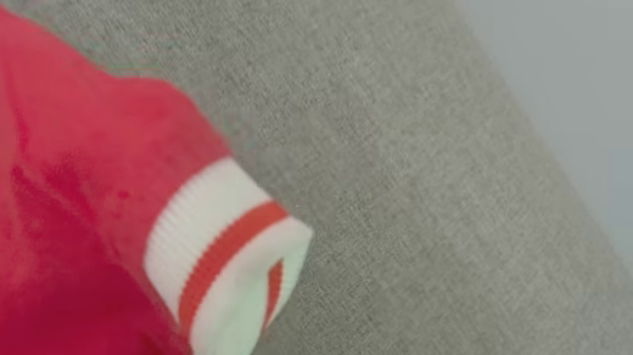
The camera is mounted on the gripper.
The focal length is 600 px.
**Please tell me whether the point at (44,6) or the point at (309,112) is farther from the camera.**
The point at (309,112).

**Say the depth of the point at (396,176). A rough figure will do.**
0.25 m.

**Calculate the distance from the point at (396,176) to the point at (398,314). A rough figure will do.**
0.05 m.

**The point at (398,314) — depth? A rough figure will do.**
0.23 m.

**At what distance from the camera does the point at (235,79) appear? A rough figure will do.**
0.23 m.

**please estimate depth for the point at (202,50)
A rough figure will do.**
0.22 m.

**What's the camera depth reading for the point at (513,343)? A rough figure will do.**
0.25 m.

